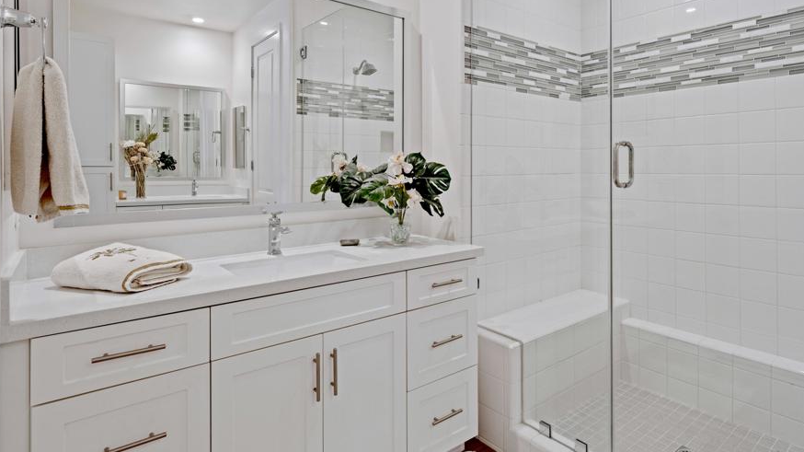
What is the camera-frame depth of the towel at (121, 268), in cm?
142.1
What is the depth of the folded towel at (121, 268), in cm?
142.1
